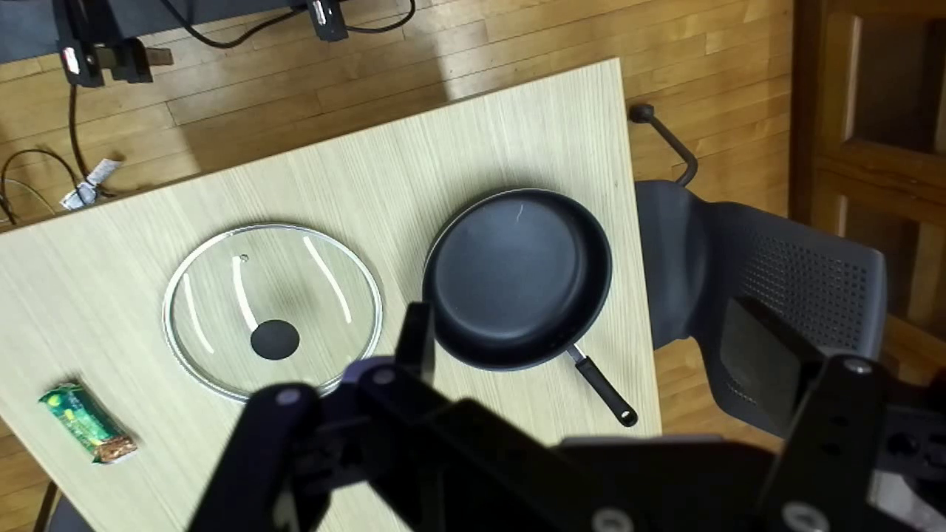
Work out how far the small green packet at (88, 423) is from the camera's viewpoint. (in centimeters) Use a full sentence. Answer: Relative to the camera, the small green packet at (88, 423) sits at a depth of 70.8 centimeters.
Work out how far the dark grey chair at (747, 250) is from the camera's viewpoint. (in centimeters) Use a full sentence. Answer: Relative to the camera, the dark grey chair at (747, 250) sits at a depth of 103.6 centimeters.
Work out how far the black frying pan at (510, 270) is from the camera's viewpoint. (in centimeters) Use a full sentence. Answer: Relative to the camera, the black frying pan at (510, 270) sits at a depth of 80.6 centimeters.
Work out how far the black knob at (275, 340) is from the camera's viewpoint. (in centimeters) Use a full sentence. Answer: Relative to the camera, the black knob at (275, 340) sits at a depth of 67.5 centimeters.
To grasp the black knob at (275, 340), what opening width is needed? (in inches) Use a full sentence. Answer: The span of the black knob at (275, 340) from edge to edge is 2.3 inches.
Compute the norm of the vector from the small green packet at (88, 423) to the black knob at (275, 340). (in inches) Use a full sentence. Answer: The small green packet at (88, 423) and the black knob at (275, 340) sit about 11.1 inches from each other.
